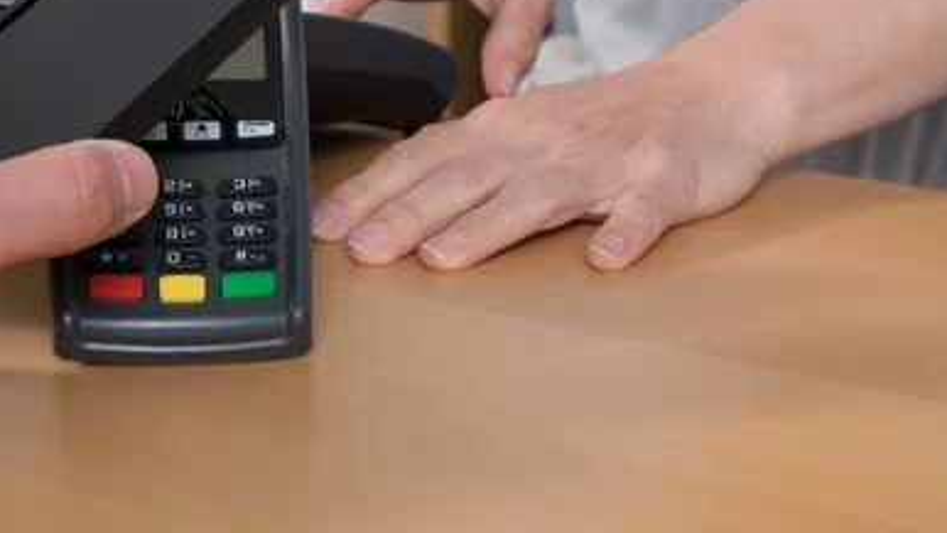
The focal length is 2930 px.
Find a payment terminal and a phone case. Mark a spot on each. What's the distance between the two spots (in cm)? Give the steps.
Payment terminal: pixel (209, 227), depth ≈ 89.8 cm
Phone case: pixel (185, 62), depth ≈ 86.1 cm
Offset across the image ≈ 5.1 cm
Depth offset = 89.8 - 86.1 = 3.7 cm
Total distance = sqrt(offset across the image^2 + depth offset^2) = sqrt(5.1^2 + 3.7^2) = 6.3 cm
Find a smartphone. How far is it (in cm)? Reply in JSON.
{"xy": [106, 35], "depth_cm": 88.9}
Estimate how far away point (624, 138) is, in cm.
102.9
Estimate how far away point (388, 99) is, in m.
1.09
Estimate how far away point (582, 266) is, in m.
0.96
